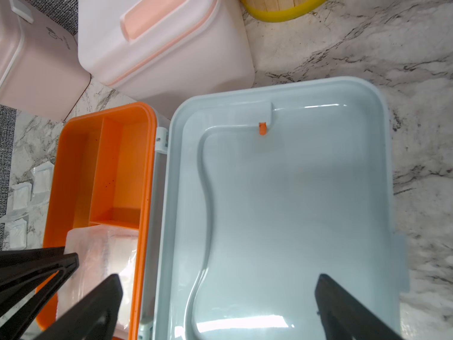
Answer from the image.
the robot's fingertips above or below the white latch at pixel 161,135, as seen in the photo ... below
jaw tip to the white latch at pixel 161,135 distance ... 12.4 cm
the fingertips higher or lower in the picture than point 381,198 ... lower
